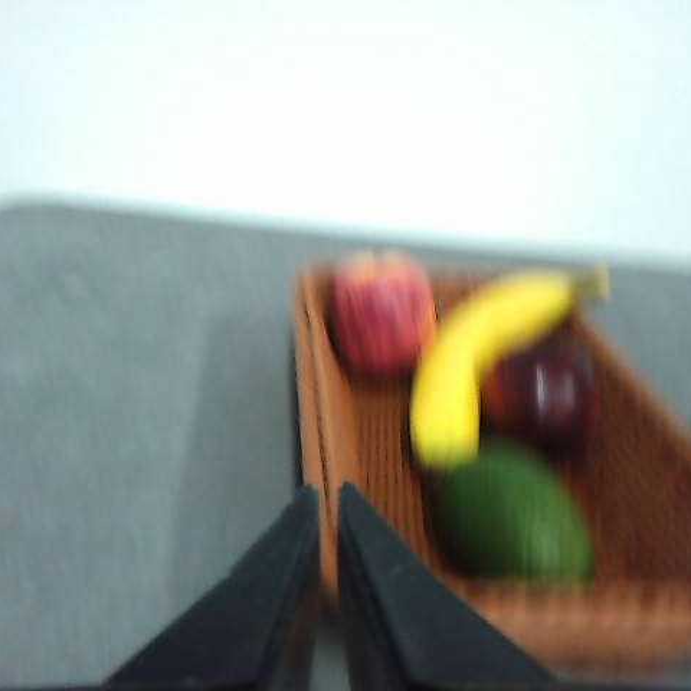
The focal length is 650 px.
Suppose the image were accidentally flipped top-to-bottom. On which side of centre would the avocado then be, right or left?
1: left 2: right
Answer:
2
If the robot grabbed at the view's centre and missed the avocado, on which side of the avocado did that attempt land, right or left?
1: left 2: right
Answer:
1
